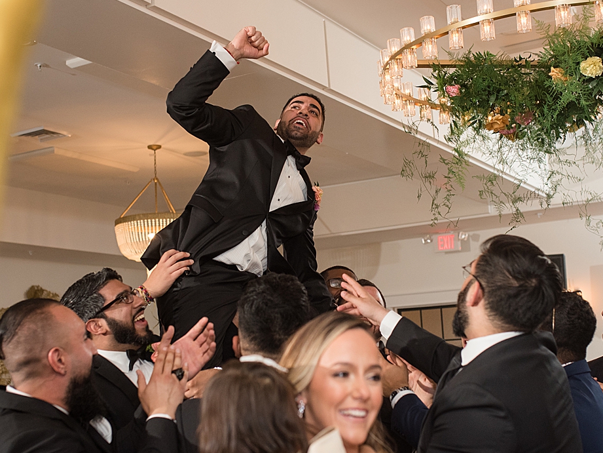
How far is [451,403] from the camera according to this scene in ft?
7.17

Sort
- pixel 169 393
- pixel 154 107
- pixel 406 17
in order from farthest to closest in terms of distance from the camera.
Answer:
pixel 154 107 → pixel 406 17 → pixel 169 393

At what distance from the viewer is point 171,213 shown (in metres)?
8.63

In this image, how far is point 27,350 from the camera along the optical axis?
2.39 metres

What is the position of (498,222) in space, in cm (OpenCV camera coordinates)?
(300, -6, 1151)

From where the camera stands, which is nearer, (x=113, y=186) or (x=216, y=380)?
(x=216, y=380)

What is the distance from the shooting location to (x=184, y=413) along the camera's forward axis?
8.50 ft

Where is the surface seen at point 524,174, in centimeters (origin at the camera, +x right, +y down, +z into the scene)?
(135, -31, 458)

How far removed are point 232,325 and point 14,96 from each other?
3.22 meters

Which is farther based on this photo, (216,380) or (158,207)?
(158,207)

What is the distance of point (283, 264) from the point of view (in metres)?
3.81

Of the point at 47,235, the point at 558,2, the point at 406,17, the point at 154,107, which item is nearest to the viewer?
the point at 558,2

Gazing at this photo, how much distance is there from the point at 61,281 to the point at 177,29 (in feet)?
27.8

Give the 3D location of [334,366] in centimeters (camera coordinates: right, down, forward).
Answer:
(9, 36, 195)

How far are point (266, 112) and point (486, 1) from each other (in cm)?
228

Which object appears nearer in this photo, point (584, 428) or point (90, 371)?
point (90, 371)

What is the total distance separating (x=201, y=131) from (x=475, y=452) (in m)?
2.01

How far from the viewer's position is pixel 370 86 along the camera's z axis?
20.2ft

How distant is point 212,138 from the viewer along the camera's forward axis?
363 centimetres

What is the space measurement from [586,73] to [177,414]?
95.8 inches

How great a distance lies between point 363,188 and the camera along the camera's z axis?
37.9ft

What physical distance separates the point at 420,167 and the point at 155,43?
4.50 m

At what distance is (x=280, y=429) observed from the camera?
1.61 meters
